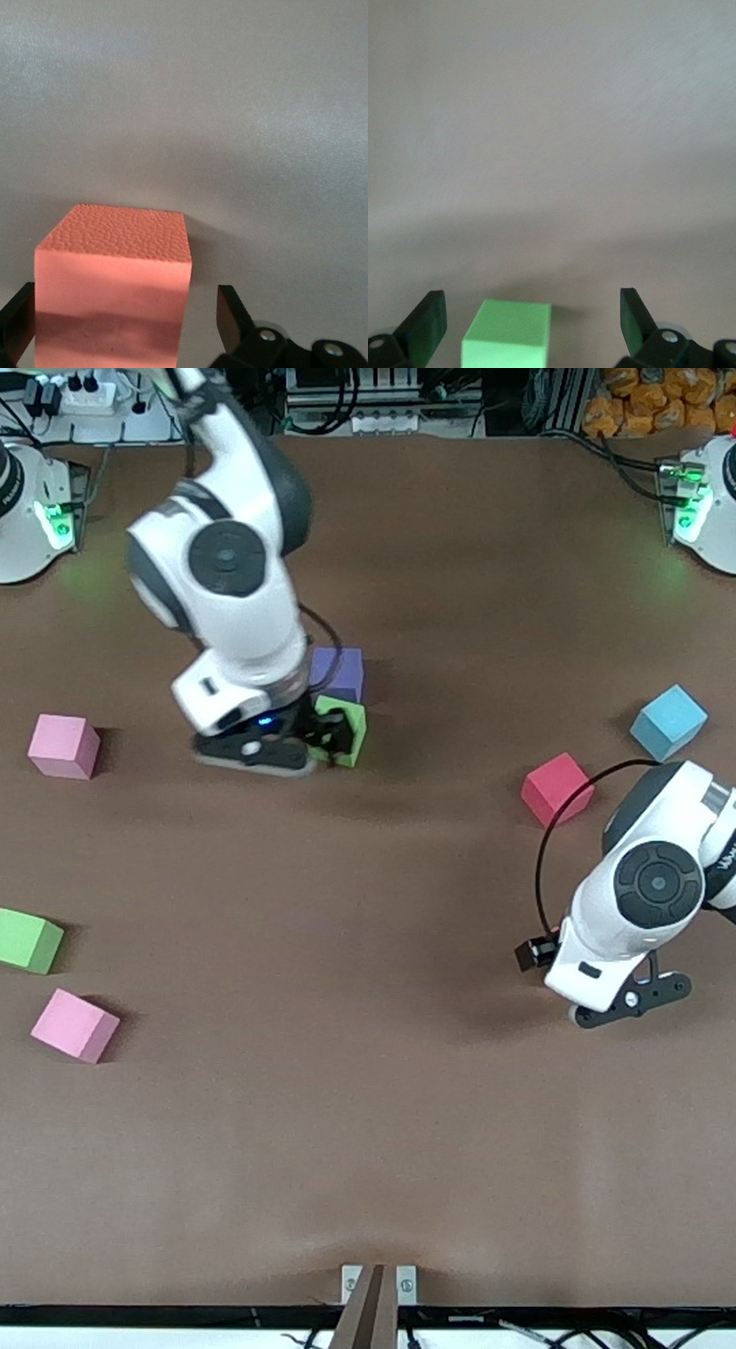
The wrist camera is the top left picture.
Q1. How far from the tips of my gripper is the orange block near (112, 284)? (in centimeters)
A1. Around 5.7 cm

